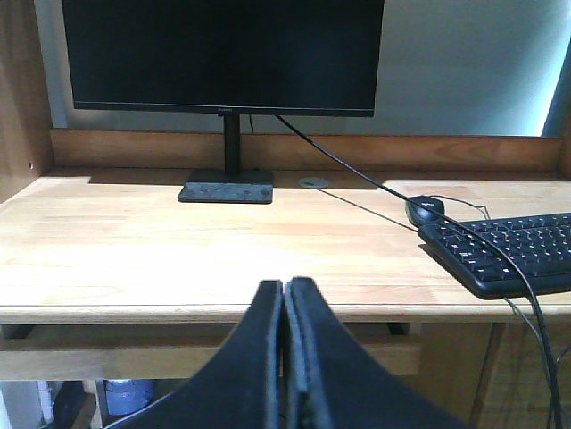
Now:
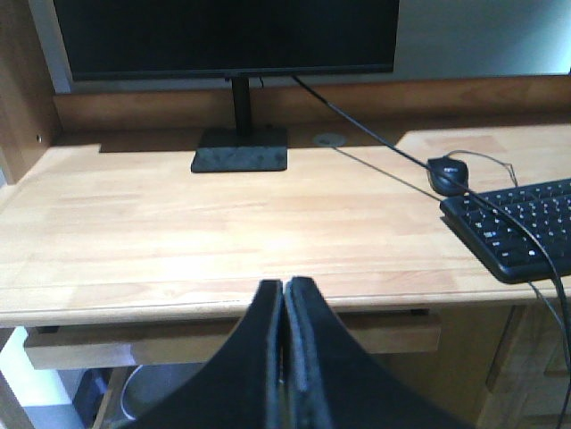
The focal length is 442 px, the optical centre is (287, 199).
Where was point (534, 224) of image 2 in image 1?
[508, 248]
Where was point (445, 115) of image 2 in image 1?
[422, 169]
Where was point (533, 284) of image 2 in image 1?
[509, 300]
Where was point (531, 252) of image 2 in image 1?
[506, 270]
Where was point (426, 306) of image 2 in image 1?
[406, 318]
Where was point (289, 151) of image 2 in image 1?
[275, 189]
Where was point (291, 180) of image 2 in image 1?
[276, 211]
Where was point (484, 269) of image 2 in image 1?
[462, 286]
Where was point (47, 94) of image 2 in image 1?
[45, 126]
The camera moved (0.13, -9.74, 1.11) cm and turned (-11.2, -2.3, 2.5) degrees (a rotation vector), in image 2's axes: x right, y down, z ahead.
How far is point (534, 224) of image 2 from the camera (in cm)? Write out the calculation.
Same point in image 1: (508, 248)
Lens distortion: small
With the camera's turn undone = (508, 248) rotated by (11.2, 2.3, -2.5) degrees = (531, 151)
Parallax in y = 151 - 224 = -73 px
Pixels from centre = 151 - 199 = -48 px
Depth = (focal length * move down - pixels from centre * move ahead) / parallax = (442 * (-9.74) - (-48) * 1.11) / (-73) = (-4305.08 - (-53.28)) / (-73) = -4251.8 / (-73) = 58.2 cm
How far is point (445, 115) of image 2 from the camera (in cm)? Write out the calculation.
Same point in image 1: (422, 169)
Lens distortion: small
With the camera's turn undone = (422, 169) rotated by (11.2, 2.3, -2.5) degrees = (443, 72)
Parallax in y = 72 - 115 = -43 px
Pixels from centre = 72 - 199 = -127 px
Depth = (focal length * move down - pixels from centre * move ahead) / parallax = (442 * (-9.74) - (-127) * 1.11) / (-43) = (-4305.08 - (-140.97)) / (-43) = -4164.11 / (-43) = 96.8 cm
